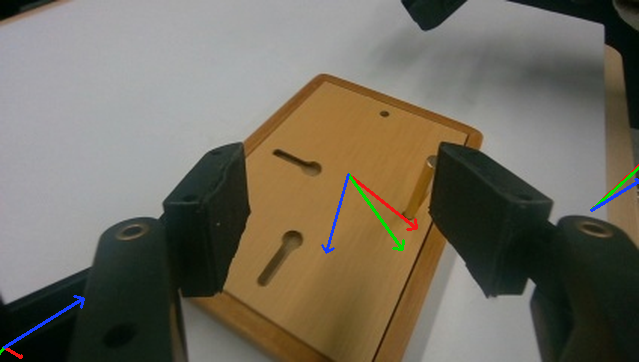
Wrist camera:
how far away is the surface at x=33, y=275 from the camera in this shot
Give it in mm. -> 163 mm
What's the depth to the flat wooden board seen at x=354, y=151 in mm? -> 204 mm
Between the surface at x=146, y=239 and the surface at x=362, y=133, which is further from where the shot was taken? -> The surface at x=362, y=133
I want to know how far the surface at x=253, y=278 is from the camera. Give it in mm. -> 153 mm
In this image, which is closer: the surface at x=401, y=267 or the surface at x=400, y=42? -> The surface at x=401, y=267
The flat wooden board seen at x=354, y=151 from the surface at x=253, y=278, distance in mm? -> 97 mm
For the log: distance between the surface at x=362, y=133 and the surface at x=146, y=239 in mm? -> 166 mm
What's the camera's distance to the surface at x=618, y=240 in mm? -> 65 mm
